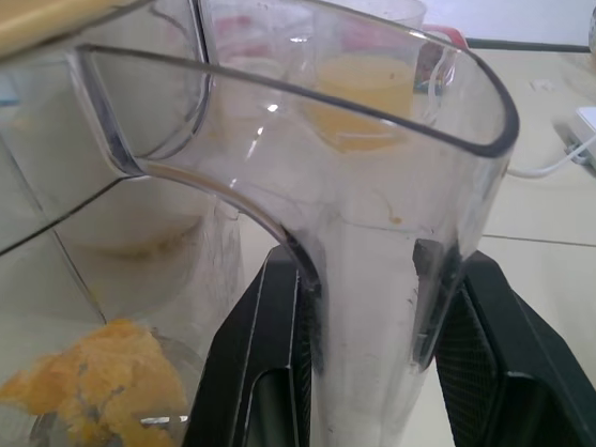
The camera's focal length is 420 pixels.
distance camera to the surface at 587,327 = 0.220 m.
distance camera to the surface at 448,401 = 0.078 m.
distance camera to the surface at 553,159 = 0.338 m.
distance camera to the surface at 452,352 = 0.075 m.
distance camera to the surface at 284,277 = 0.072 m.
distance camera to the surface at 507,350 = 0.061 m.
